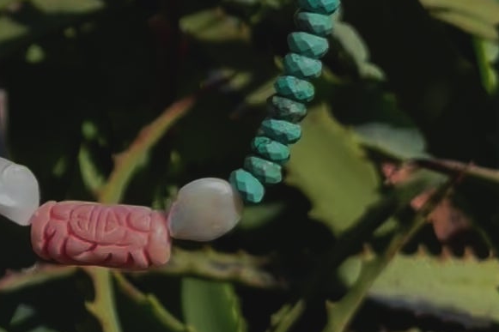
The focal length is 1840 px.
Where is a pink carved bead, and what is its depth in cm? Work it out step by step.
Position in the image: (101, 235)
Edges: (30, 230), (170, 240)
Apparent span = sqrt((170 - 30)^2 + (240 - 230)^2) = 140 px
Actual span ≈ 2.8 cm
Depth = focal length * actual span / apparent span = 1840 * 2.8 / 140 = 36.8 cm
